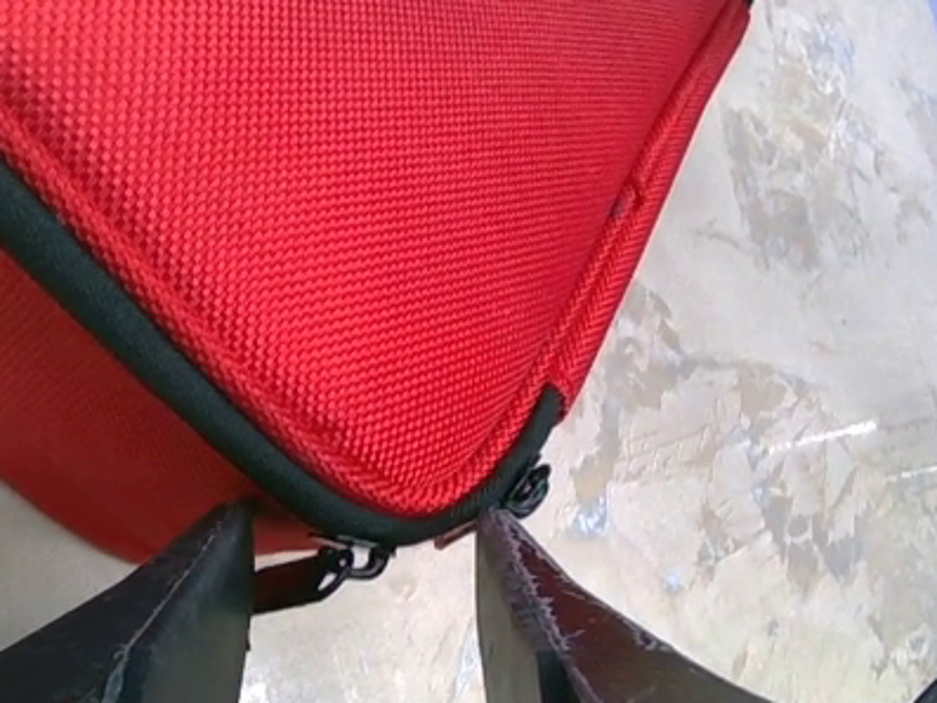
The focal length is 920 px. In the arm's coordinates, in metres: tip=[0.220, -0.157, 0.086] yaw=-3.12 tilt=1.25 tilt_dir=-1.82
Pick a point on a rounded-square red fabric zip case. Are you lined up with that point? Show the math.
Rounded-square red fabric zip case: pixel (220, 152)
Going straight down, the gripper lands at: (360, 525)
Gap right in the image ≈ -0.039 m
Gap up in the image ≈ 0.043 m
Image right, in the arm's axes = (cos(yaw), sin(yaw)) = (cos(-3.12), sin(-3.12)) = (-1.000, -0.022)
Image up, in the arm's axes = (-sin(yaw), cos(yaw)) = (0.022, -1.000)
Move = gap right × image right + gap up × image up = -0.039 × (-1.000, -0.022) + 0.043 × (0.022, -1.000) = (0.040, -0.042) m
New position = tip + move = (0.220, -0.157) + (0.040, -0.042) = (0.260, -0.199) m
Distance to move = √(0.040² + (-0.042)²) = 0.058 m
Lined up (within 0.02 m)? 0.058 ≥ 0.02, so no
